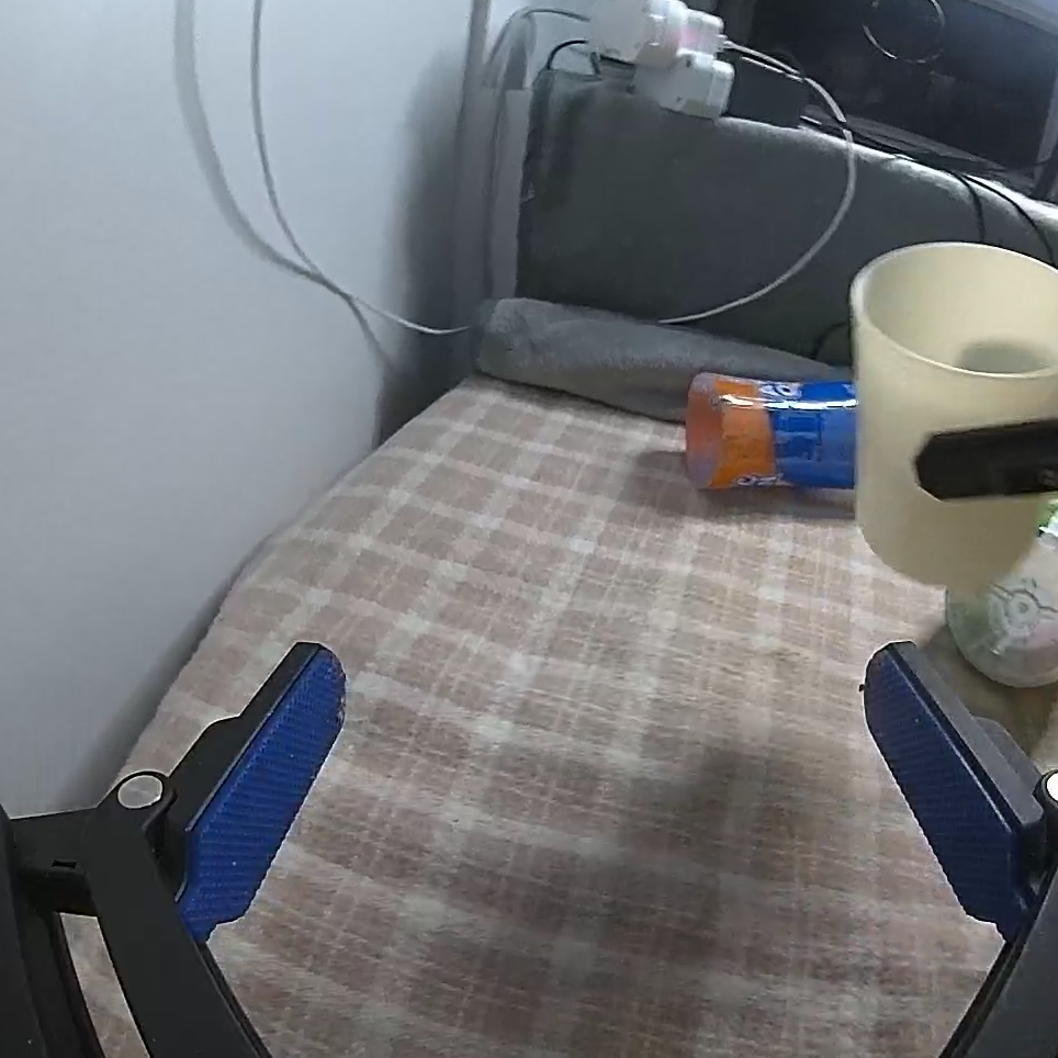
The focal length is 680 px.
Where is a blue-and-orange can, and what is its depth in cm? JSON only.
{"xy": [773, 432], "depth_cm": 35.2}
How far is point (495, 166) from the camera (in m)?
0.45
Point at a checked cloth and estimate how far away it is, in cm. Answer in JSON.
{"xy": [507, 608], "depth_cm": 28.8}
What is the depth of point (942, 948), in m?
0.17
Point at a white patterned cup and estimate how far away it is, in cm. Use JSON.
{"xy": [1035, 608], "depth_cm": 25.6}
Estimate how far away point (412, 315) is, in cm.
46.7
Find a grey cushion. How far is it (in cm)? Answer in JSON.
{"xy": [728, 213], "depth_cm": 42.7}
